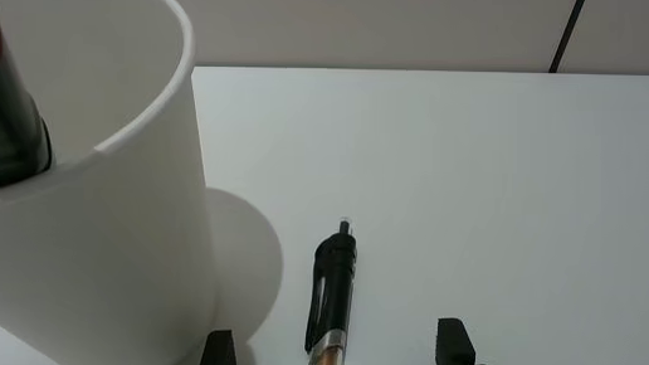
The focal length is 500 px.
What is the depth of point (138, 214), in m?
0.106
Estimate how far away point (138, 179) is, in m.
0.099
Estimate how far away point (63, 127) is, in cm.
15.6
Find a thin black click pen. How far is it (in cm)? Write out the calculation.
Position in the image: (330, 334)
Endpoints: (306, 330), (346, 335)
Apparent size = √((346 - 306)² + (335 - 330)²) = 40 px
Actual size ≈ 1.5 cm
Distance = focal length · actual size / apparent size = 500 · 1.5 / 40 = 18.8 cm
